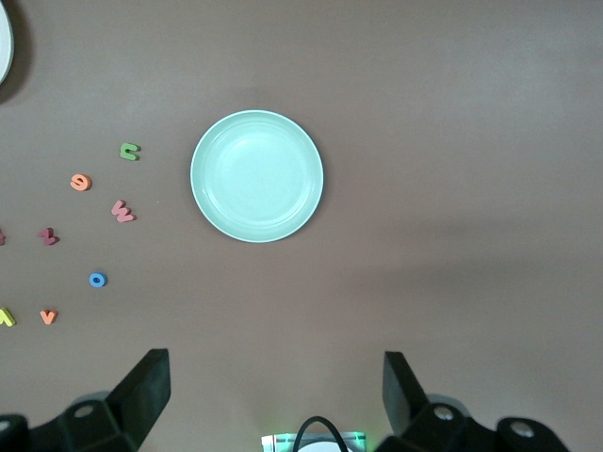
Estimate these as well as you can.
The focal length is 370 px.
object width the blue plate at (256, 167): 19.7 cm.
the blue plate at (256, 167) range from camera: 56.3 cm.
